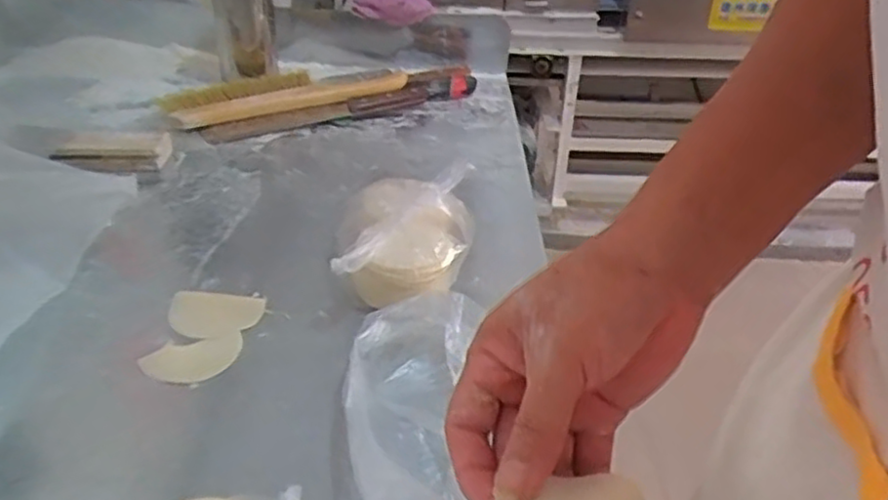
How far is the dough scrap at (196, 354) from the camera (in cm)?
59.7
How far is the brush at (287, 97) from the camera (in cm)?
104.7
